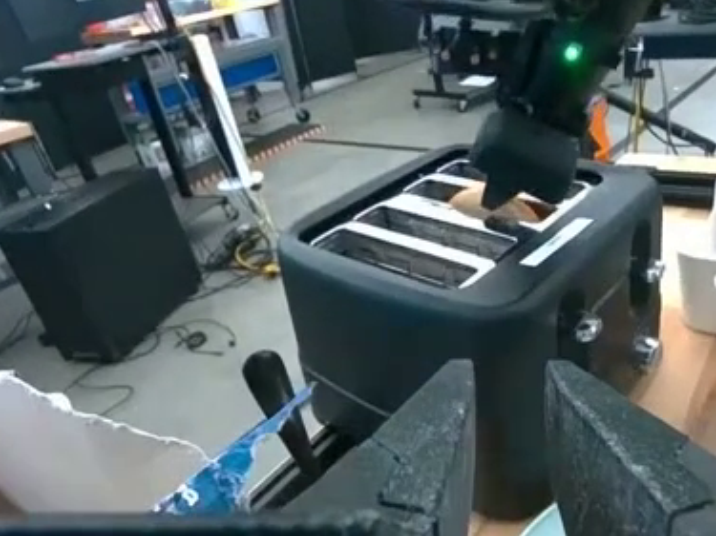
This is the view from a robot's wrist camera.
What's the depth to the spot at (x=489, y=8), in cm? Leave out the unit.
32.3
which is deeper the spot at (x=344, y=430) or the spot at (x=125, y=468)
spot at (x=344, y=430)
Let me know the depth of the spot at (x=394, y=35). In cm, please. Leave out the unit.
566.9
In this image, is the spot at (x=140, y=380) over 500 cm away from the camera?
no
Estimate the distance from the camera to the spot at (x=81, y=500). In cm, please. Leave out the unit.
16.8
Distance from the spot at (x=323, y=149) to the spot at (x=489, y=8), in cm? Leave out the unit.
399.2
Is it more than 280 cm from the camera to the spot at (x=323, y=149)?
yes
